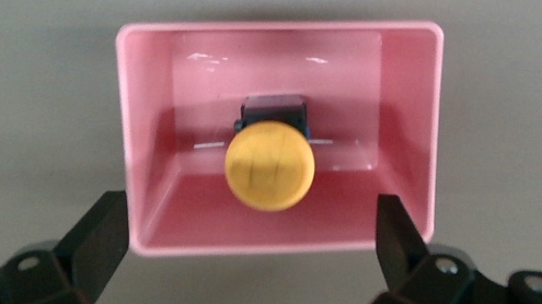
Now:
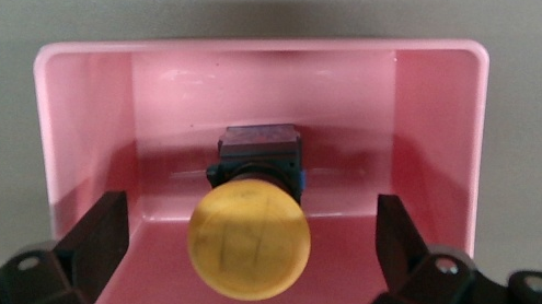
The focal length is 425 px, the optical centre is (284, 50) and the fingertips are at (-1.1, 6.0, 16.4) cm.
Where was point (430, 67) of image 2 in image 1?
[402, 45]
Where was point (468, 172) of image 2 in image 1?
[430, 126]
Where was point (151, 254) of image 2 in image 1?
[187, 195]
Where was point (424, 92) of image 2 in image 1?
[396, 66]
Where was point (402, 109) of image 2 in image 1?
[382, 82]
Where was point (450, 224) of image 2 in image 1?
[418, 172]
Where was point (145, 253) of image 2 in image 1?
[182, 194]
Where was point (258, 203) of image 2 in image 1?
[277, 136]
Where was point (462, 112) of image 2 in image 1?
[425, 81]
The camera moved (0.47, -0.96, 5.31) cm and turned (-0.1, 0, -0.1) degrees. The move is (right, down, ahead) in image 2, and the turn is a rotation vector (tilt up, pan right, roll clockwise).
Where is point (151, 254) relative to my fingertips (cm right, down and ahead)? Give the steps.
Same point in image 1: (187, 195)
Lens distortion: small
With the camera's turn undone = (187, 195) rotated by (0.1, 0, 0.1) degrees = (187, 194)
Disparity in y = 194 - 254 = -60 px
Pixels from centre = 194 - 50 = 144 px
Depth = (focal length · move down - pixels from centre · move ahead) / disparity = (425 · (-0.96) - 144 · 5.31) / (-60) = (-408 - 764.64) / (-60) = -1172.64 / (-60) = 19.5 cm
Right of the camera = (x - centre x) · depth / focal length = (151 - 284) · 19.5 / 425 = -6.1 cm
Down from the camera = (y - centre y) · depth / focal length = (254 - 50) · 19.5 / 425 = 9.4 cm
From the fingertips = (right, down, depth) - fingertips = (-6.1, 9.4, 19.5) - (-1.1, 6.0, 16.4) = (-5.0, 3.4, 3.1) cm
Between the fingers? no
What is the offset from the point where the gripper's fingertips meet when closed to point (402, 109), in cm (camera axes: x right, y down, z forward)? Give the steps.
Same point in image 1: (382, 82)
Lens distortion: small
With the camera's turn undone = (382, 82) rotated by (0.1, 0, 0.1) degrees = (382, 81)
Disparity in y = 81 - 109 = -28 px
Pixels from centre = 81 - 50 = 31 px
Depth = (focal length · move down - pixels from centre · move ahead) / disparity = (425 · (-0.96) - 31 · 5.31) / (-28) = (-408 - 164.61) / (-28) = -572.61 / (-28) = 20.5 cm
Right of the camera = (x - centre x) · depth / focal length = (402 - 284) · 20.5 / 425 = 5.7 cm
Down from the camera = (y - centre y) · depth / focal length = (109 - 50) · 20.5 / 425 = 2.8 cm
From the fingertips = (right, down, depth) - fingertips = (5.7, 2.8, 20.5) - (-1.1, 6.0, 16.4) = (6.8, -3.2, 4.1) cm
Between the fingers? no
